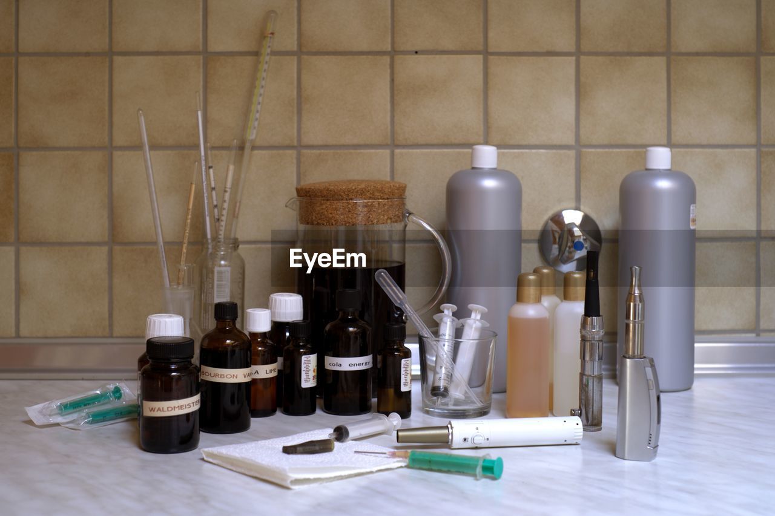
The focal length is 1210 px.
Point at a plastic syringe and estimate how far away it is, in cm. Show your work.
Pixel: (448, 461)
Endpoints: (356, 451), (502, 469)
Span in the image = √((502 − 356)² + (469 − 451)²) = 147 px
True span ≈ 11.9 cm
Distance = focal length × true span / span in the image = 1210 × 11.9 / 147 = 98.0 cm
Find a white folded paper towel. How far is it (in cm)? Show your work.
Pixel: (301, 464)
Endpoints: (203, 457), (404, 461)
Span in the image = √((404 − 203)² + (461 − 457)²) = 201 px
True span ≈ 16.4 cm
Distance = focal length × true span / span in the image = 1210 × 16.4 / 201 = 98.7 cm
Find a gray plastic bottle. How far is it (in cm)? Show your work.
Pixel: (486, 247)
Endpoints: (481, 145), (495, 391)
Span in the image = √((495 − 481)² + (391 − 145)²) = 246 px
True span ≈ 24.8 cm
Distance = focal length × true span / span in the image = 1210 × 24.8 / 246 = 122.0 cm
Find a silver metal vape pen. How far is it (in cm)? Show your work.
Pixel: (636, 384)
Endpoints: (633, 267), (638, 458)
Span in the image = √((638 − 633)² + (458 − 267)²) = 191 px
True span ≈ 15.9 cm
Distance = focal length × true span / span in the image = 1210 × 15.9 / 191 = 100.7 cm
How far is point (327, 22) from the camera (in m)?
1.303
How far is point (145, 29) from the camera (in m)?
1.303
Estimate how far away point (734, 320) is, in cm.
135.1
